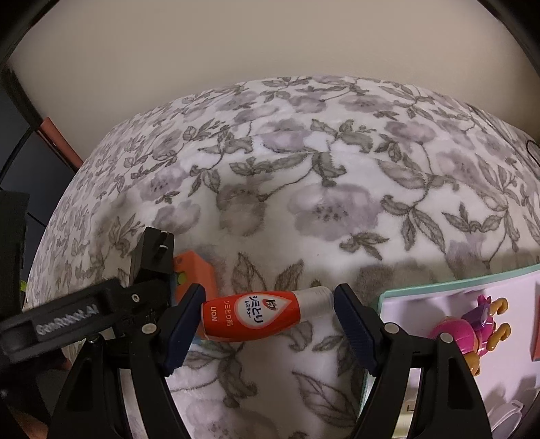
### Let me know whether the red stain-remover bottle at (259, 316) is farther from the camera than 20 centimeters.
no

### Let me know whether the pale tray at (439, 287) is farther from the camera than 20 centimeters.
no

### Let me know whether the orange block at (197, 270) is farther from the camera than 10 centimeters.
yes

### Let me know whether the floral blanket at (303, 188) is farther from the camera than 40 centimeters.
no

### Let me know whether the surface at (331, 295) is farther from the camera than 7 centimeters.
yes

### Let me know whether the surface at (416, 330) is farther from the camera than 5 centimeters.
yes

